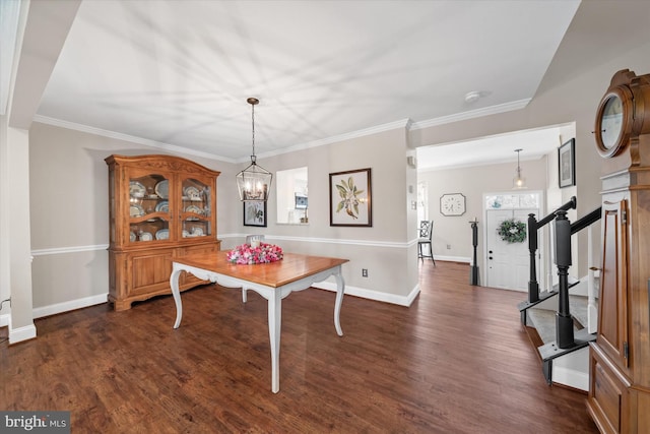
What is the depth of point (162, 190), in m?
3.67
